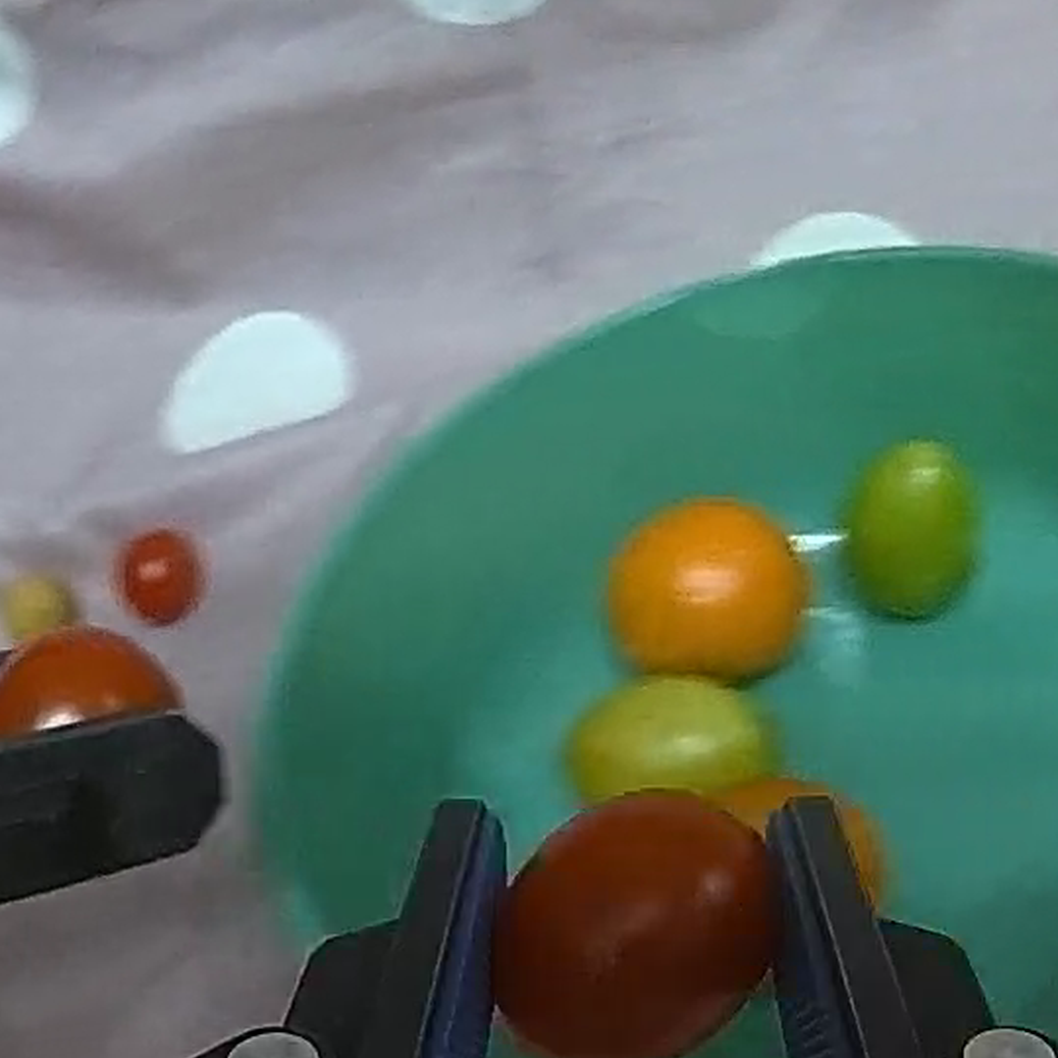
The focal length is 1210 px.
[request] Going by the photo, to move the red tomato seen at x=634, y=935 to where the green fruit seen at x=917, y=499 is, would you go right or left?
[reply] right
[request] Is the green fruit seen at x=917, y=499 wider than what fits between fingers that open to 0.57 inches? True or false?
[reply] true
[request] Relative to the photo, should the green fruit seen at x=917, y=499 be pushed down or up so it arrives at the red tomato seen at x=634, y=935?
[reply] down
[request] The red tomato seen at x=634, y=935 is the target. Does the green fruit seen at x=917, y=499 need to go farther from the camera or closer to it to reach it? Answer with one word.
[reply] closer
